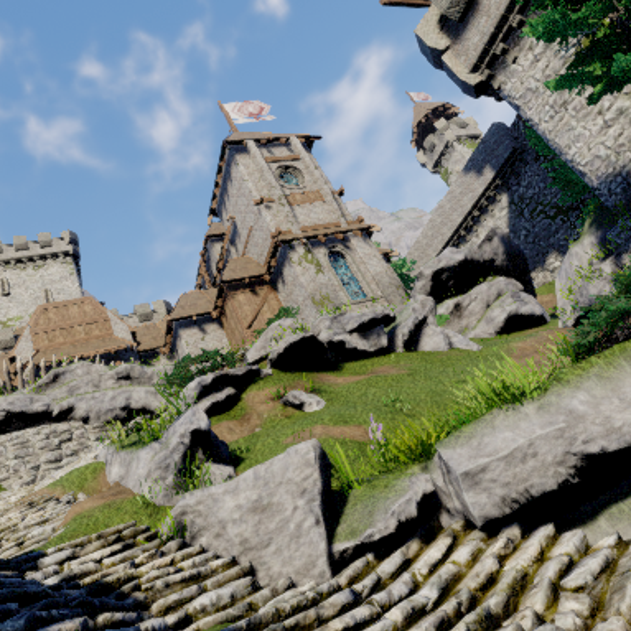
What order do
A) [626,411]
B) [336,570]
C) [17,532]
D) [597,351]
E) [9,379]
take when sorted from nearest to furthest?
[626,411]
[336,570]
[597,351]
[17,532]
[9,379]

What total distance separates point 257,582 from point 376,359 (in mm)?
12301

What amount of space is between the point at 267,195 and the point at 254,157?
3102 mm

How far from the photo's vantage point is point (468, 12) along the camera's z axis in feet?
67.1

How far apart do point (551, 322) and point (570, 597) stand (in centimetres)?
2152

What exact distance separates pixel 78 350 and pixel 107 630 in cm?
2724

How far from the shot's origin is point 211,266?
4277 cm

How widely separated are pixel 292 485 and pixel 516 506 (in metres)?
2.79

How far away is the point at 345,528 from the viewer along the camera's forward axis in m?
6.92

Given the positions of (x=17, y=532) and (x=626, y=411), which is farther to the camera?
(x=17, y=532)

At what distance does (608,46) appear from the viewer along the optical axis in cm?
1310

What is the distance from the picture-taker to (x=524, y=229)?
3654cm

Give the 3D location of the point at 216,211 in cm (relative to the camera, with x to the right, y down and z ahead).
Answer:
(-762, -785, 3951)

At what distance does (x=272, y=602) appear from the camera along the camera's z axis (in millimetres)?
5708

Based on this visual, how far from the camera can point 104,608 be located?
5347 millimetres

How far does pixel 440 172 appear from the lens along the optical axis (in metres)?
73.4

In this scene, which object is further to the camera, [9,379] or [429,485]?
[9,379]

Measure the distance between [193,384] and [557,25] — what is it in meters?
12.6

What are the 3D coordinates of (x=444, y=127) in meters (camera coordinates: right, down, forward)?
(16.46, -24.50, 70.69)

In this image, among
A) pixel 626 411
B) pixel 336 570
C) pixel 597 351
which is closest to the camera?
pixel 626 411

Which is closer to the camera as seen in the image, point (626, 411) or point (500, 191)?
point (626, 411)

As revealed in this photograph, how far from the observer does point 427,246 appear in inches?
1736

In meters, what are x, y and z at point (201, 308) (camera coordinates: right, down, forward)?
(-7.48, -0.42, 33.69)
